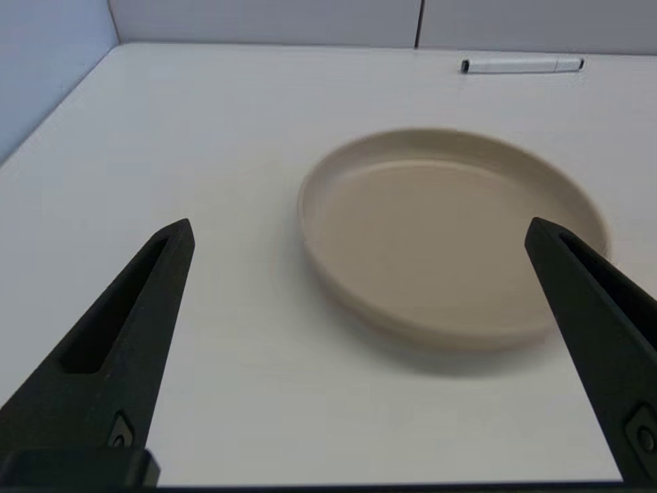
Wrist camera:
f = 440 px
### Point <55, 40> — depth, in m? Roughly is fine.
0.47 m.

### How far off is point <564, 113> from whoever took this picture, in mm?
473 mm.

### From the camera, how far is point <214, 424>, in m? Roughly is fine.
0.23 m from the camera.

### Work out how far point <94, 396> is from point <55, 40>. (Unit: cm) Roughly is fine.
The distance is about 53 cm.

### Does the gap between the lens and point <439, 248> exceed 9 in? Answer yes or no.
Yes

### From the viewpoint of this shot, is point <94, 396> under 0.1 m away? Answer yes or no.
Yes

